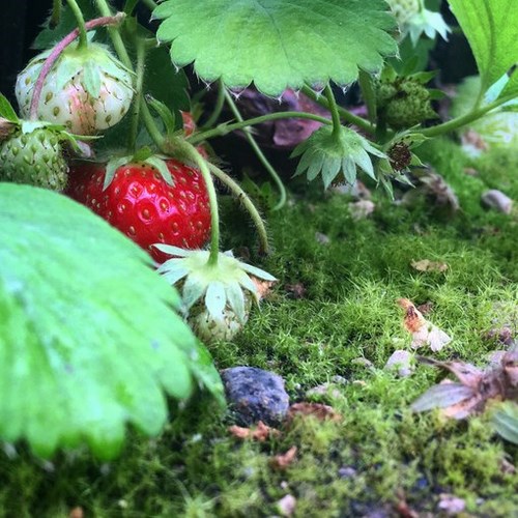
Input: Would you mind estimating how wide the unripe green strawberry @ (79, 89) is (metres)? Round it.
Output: 0.02 meters
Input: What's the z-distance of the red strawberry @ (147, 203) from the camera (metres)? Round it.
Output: 0.21 meters
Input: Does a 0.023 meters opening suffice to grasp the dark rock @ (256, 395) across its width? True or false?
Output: True
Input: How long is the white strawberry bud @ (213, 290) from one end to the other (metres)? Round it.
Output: 0.02 meters
